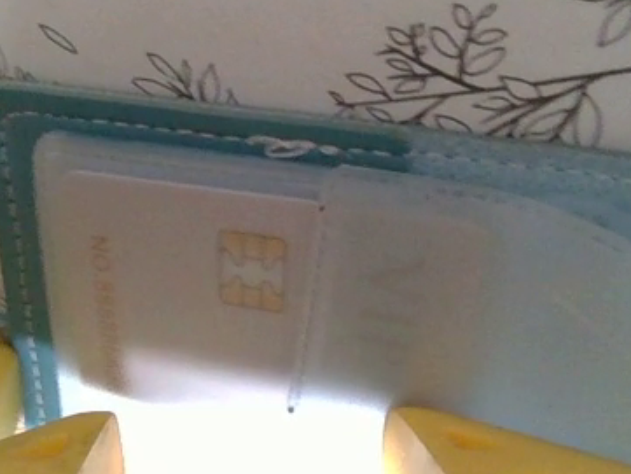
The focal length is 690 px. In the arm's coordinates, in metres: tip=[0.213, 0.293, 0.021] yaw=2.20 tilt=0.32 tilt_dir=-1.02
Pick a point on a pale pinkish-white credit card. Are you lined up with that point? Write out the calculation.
Pale pinkish-white credit card: at (184, 294)
Spot straight below the gripper: (266, 419)
Offset right in the image ≈ -0.010 m
Offset up in the image ≈ 0.020 m
Image right, in the arm's axes = (cos(yaw), sin(yaw)) = (cos(2.20), sin(2.20)) = (-0.589, 0.808)
Image up, in the arm's axes = (-sin(yaw), cos(yaw)) = (-0.808, -0.589)
Move = offset right × image right + offset up × image up = -0.010 × (-0.589, 0.808) + 0.020 × (-0.808, -0.589) = (-0.010, -0.020) m
Target = tip + move = (0.213, 0.293) + (-0.010, -0.020) = (0.203, 0.273) m
Length of the move = √((-0.010)² + (-0.020)²) = 0.022 m
Lined up (within 0.02 m)? 0.022 ≥ 0.02, so no
